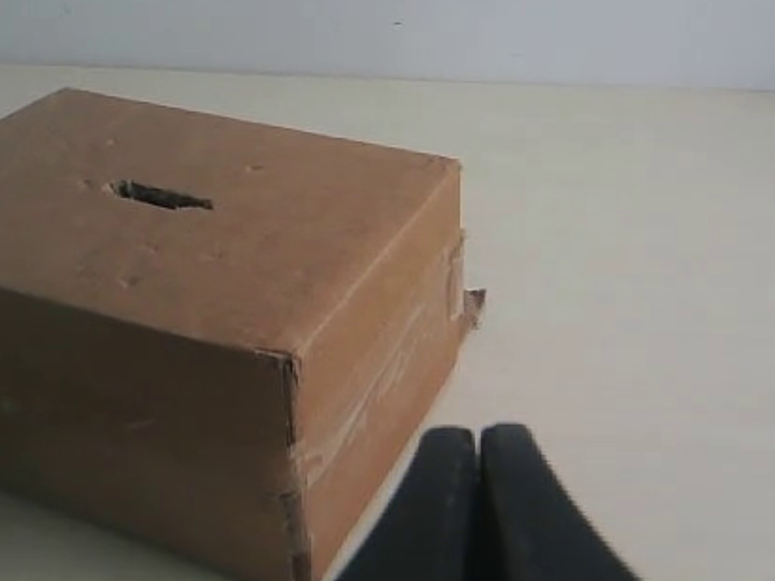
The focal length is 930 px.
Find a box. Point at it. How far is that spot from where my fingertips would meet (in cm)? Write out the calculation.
Where the fingertips would meet: at (474, 496), depth ≈ 12.0 cm
Box: at (144, 331), depth ≈ 28.2 cm
Forward = object depth - fingertip depth = 28.2 - 12.0 = 16.2 cm
Right of the fingertips ≈ -9.8 cm
Down from the fingertips ≈ -0.5 cm
Total distance = √(forward² + right² + down²) = √(16.2² + (-9.8)² + (-0.5)²) = 18.9 cm
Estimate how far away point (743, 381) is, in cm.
41.8
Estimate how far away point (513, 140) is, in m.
0.619
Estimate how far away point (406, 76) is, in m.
0.705
